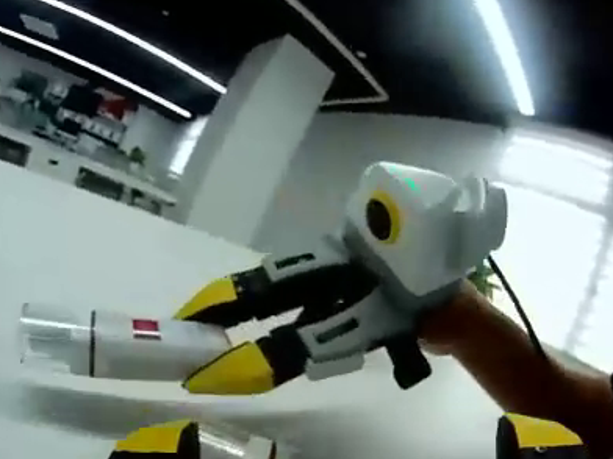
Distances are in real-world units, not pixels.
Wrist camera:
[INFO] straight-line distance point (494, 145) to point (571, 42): 1.29 m
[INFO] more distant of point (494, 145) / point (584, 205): Point (494, 145)
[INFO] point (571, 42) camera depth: 1.53 m
